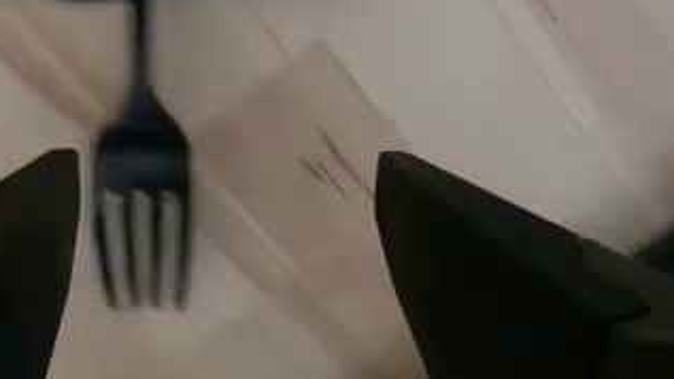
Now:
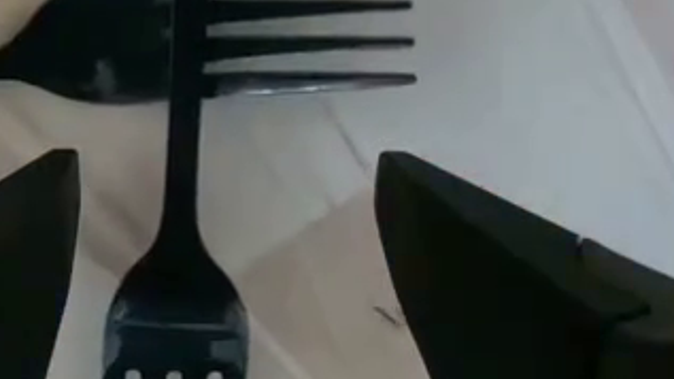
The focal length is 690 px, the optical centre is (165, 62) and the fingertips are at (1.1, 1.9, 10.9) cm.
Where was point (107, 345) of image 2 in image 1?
[93, 188]
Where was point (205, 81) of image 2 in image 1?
out of view
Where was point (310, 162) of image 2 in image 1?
[235, 37]
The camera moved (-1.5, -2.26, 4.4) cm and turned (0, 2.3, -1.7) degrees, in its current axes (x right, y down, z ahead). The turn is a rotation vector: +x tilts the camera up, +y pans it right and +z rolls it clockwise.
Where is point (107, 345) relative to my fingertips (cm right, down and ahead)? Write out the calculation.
Same point in image 1: (93, 188)
Lens distortion: small
Corrected for the turn = (93, 188) rotated by (0, -2.3, 1.7) degrees = (61, 186)
Disparity in y = 186 - 345 = -159 px
Pixels from centre = 186 - 62 = 124 px
Depth = (focal length * move down - pixels from centre * move ahead) / disparity = (690 * (-2.26) - 124 * 4.4) / (-159) = (-1559.4 - 545.6) / (-159) = -2105 / (-159) = 13.2 cm
Right of the camera = (x - centre x) * depth / focal length = (107 - 165) * 13.2 / 690 = -1.1 cm
Down from the camera = (y - centre y) * depth / focal length = (345 - 62) * 13.2 / 690 = 5.4 cm
Offset = (right, down, depth) - fingertips = (-1.1, 5.4, 13.2) - (1.1, 1.9, 10.9) = (-2.2, 3.5, 2.3) cm
Between the fingers? no
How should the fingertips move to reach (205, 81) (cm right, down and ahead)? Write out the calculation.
Same point in image 1: out of view, so can't triangulate
Depth: about 12.0 cm
Right of the camera = (x - centre x) * depth / focal length = (205 - 165) * 12.0 / 690 = 0.7 cm
Down from the camera = (y - centre y) * depth / focal length = (81 - 62) * 12.0 / 690 = 0.3 cm
Offset = (right, down, depth) - fingertips = (0.7, 0.3, 12.0) - (1.1, 1.9, 10.9) = (-0.4, -1.6, 1.1) cm
Between the fingers? no
